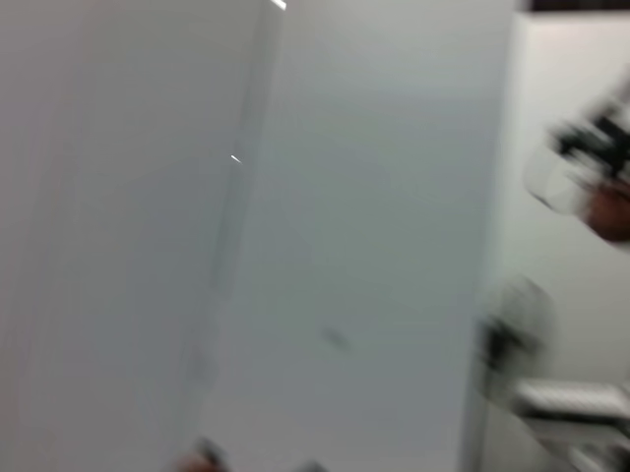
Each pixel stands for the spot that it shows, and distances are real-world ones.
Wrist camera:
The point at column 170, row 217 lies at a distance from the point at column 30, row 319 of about 24.5 centimeters.
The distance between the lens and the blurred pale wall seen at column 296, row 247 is 88.0 centimeters.
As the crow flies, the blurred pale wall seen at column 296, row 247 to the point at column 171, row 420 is 31.1 centimeters.
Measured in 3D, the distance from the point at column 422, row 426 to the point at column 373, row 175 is 35.0 centimeters.
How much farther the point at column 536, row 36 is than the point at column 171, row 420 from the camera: 76.4 centimeters.
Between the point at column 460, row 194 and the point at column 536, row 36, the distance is 104.3 centimeters.
